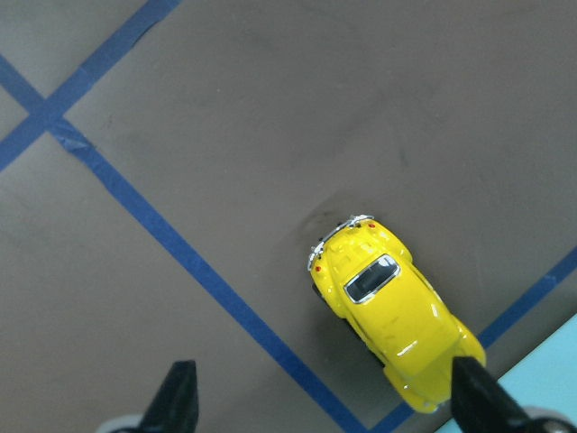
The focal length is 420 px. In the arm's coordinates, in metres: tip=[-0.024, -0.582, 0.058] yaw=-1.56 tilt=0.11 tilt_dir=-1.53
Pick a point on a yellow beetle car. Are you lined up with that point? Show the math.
Yellow beetle car: at (365, 275)
Going straight down, the gripper lands at: (301, 318)
Error right in the image ≈ 0.026 m
Error up in the image ≈ 0.029 m
Image right, in the arm's axes = (cos(yaw), sin(yaw)) = (cos(-1.56), sin(-1.56)) = (0.011, -1.000)
Image up, in the arm's axes = (-sin(yaw), cos(yaw)) = (1.000, 0.011)
Move = error right × image right + error up × image up = 0.026 × (0.011, -1.000) + 0.029 × (1.000, 0.011) = (0.029, -0.026) m
New position = tip + move = (-0.024, -0.582) + (0.029, -0.026) = (0.005, -0.608) m
Length of the move = √(0.029² + (-0.026)²) = 0.039 m
Lined up (within 0.02 m)? 0.039 ≥ 0.02, so no
